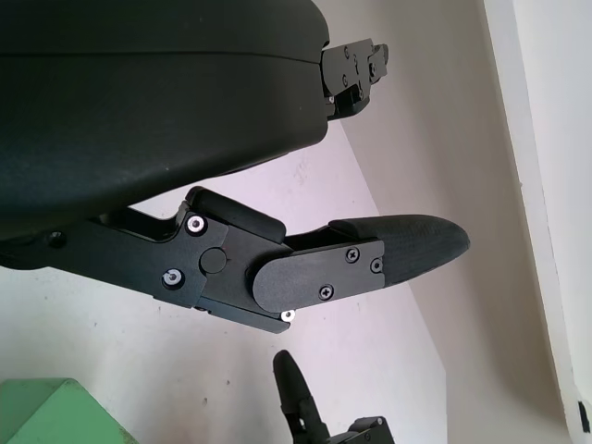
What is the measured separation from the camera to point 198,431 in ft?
0.802

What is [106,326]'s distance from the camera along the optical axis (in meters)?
0.207

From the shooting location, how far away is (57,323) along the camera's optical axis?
185mm

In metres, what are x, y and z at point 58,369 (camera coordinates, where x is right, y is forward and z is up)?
(-0.119, 0.181, -0.076)

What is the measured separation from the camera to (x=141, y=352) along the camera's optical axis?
0.222m

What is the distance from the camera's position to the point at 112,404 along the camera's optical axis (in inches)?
7.87

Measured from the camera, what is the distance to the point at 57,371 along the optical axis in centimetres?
18.0

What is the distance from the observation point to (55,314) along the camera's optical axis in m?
0.185

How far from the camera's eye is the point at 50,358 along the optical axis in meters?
0.179

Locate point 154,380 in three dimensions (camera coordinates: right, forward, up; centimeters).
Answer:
(-8.8, 22.6, -10.1)

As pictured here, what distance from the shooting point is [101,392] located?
19.6cm
